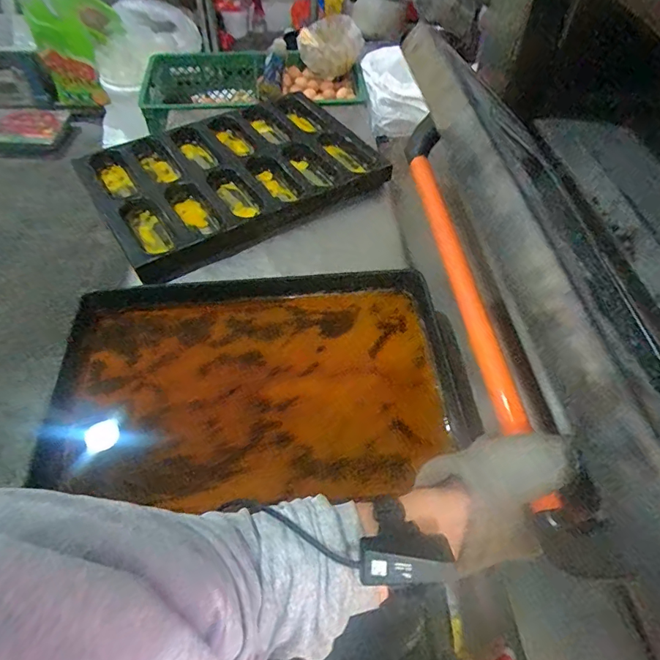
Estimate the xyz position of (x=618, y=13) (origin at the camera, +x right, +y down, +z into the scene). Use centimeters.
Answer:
(46.4, -50.8, 73.9)

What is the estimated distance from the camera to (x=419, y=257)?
112.8 cm

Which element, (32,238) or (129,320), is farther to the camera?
(32,238)

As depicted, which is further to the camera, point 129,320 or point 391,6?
point 391,6

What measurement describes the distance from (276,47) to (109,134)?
4.306 feet

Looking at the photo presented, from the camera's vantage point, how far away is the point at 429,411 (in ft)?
2.367

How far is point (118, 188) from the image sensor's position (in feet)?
3.329

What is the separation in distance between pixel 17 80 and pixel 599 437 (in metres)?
2.663

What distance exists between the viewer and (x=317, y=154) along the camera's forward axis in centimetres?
112.0

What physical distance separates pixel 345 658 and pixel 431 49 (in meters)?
1.282

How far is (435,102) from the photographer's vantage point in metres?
0.665

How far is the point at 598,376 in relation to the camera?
0.356 metres

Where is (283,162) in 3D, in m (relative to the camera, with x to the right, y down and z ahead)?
(-0.111, -0.399, 1.097)

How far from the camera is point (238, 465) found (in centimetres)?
66.6

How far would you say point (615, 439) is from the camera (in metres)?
0.332

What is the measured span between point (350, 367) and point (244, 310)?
22.5 cm

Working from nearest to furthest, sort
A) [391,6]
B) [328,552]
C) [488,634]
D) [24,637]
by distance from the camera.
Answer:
[24,637] → [328,552] → [488,634] → [391,6]

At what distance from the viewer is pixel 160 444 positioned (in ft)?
2.223

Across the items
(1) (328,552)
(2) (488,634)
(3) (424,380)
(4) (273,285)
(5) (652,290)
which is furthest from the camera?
(2) (488,634)

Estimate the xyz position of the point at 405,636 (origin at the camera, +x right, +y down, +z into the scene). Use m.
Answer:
(0.169, 0.690, 1.034)

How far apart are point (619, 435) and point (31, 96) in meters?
2.668

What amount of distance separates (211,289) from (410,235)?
1.709ft

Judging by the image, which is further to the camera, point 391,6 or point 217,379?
point 391,6
